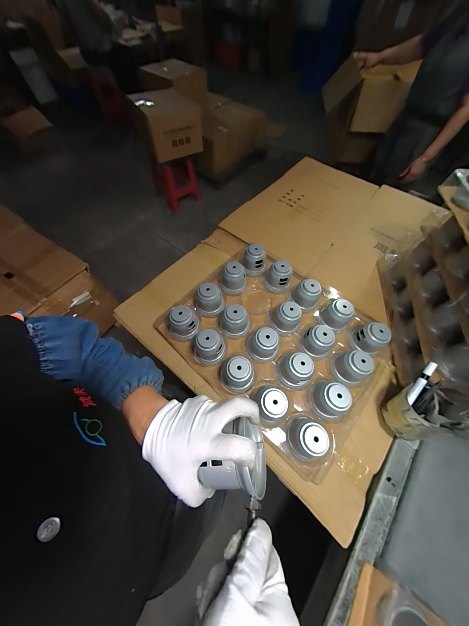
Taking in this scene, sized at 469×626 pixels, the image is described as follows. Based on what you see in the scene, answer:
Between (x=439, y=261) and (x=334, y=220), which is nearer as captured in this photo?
(x=439, y=261)

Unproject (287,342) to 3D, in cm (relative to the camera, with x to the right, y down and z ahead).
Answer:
(15.4, 8.4, 58.0)

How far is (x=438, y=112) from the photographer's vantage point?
1024mm

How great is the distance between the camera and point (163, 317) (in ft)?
2.00

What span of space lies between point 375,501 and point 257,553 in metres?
0.42

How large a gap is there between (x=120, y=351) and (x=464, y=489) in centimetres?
76.2

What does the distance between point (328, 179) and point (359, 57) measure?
3.715 ft

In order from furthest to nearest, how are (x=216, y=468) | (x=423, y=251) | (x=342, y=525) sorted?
(x=423, y=251) > (x=342, y=525) > (x=216, y=468)

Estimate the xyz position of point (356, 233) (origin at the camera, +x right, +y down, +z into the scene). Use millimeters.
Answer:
(484, -315, 794)

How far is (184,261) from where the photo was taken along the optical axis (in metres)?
0.74

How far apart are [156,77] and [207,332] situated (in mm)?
2362

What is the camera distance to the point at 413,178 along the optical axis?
1162mm

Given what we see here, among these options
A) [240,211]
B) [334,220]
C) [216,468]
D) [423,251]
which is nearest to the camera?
[216,468]

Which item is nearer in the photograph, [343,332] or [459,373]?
[459,373]

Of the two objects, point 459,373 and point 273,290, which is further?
point 273,290

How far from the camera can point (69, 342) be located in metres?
0.26

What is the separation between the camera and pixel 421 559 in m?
0.38

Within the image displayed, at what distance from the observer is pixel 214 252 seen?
75.4cm

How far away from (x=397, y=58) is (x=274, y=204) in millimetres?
1212

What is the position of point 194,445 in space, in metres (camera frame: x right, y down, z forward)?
(-0.042, 0.139, 0.209)

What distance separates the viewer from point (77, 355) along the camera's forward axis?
0.26 m

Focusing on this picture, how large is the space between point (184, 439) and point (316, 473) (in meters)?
0.37

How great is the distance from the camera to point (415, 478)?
1.441 ft
